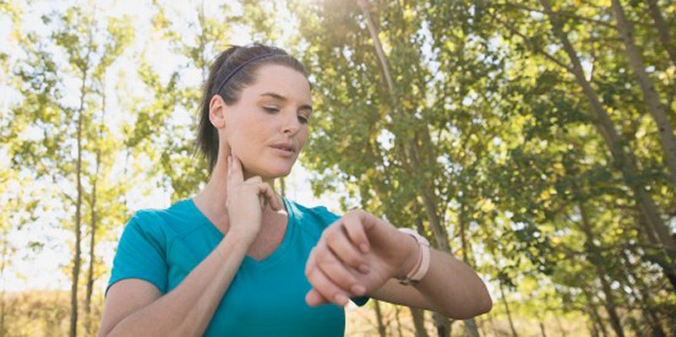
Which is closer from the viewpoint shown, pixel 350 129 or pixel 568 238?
pixel 350 129

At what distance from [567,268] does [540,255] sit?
959cm

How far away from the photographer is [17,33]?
16.5 metres

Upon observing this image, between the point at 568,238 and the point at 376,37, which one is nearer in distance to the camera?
the point at 376,37

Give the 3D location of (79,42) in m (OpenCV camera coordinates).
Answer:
(-8.09, -3.93, 17.17)

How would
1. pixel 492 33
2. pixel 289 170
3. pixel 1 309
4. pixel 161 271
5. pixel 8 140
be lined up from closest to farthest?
pixel 161 271
pixel 289 170
pixel 492 33
pixel 8 140
pixel 1 309

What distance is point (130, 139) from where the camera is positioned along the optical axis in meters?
15.6

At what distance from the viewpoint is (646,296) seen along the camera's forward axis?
995cm

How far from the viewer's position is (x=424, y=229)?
44.5ft

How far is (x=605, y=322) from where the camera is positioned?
63.7 ft

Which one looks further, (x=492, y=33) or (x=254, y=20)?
(x=254, y=20)

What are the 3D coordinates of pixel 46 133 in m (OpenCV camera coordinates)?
(-8.85, -1.05, 16.70)

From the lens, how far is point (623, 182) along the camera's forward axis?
8844 millimetres

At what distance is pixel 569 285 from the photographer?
46.5ft

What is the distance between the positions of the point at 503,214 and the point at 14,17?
1560cm

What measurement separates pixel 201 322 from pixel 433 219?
10.4 metres

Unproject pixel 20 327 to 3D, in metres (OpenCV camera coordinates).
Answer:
(-11.92, 5.97, 20.64)

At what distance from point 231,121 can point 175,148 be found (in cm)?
1439

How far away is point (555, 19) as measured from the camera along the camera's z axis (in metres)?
10.2

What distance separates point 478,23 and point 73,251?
608 inches

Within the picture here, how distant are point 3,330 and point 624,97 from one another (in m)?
21.2

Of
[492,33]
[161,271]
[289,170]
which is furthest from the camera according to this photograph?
[492,33]

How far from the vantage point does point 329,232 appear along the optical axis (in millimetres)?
1072
